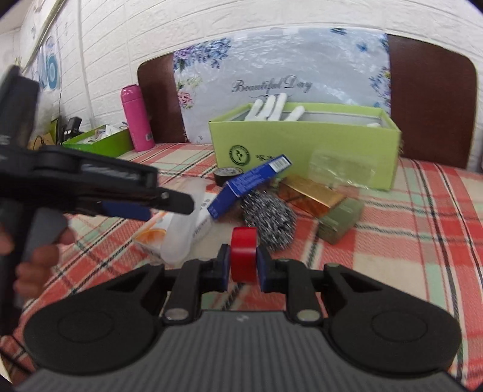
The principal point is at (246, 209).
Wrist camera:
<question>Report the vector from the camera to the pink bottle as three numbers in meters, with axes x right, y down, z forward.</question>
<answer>(-0.302, -0.270, 0.516)</answer>
